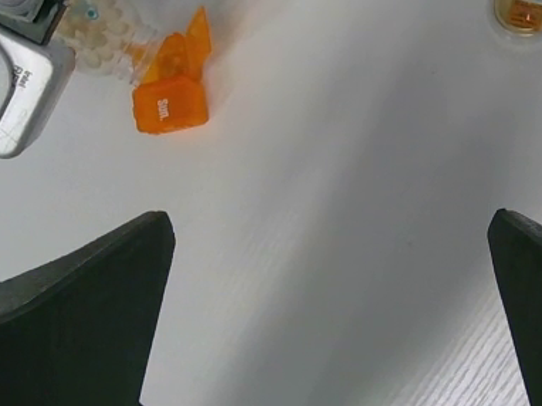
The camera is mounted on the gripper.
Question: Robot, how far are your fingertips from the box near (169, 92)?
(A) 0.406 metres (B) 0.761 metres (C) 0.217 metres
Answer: C

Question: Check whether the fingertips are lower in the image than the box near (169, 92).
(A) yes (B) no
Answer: A

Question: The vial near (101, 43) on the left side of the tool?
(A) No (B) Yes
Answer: B

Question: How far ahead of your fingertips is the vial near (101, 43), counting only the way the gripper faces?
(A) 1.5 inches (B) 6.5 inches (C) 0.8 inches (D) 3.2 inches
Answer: B

